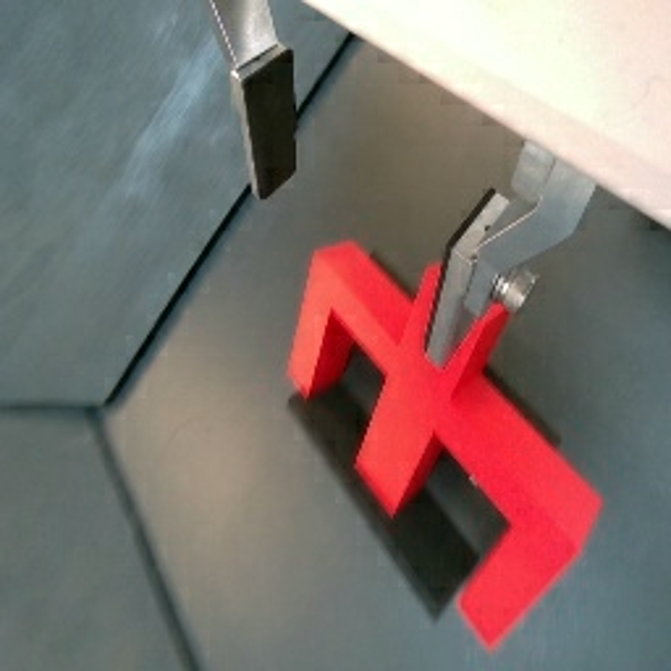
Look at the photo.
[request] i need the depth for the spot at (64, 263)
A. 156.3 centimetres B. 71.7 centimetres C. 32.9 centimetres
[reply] C.
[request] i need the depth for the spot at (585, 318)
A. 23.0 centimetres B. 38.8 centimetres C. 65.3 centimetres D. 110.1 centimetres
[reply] A.
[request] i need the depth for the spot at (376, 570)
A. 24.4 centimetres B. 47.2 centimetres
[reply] A.
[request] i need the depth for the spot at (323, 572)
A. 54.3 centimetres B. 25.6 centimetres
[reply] B.
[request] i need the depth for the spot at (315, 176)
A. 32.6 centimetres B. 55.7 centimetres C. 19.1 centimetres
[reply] A.
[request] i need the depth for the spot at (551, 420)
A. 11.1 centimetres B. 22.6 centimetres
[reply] B.
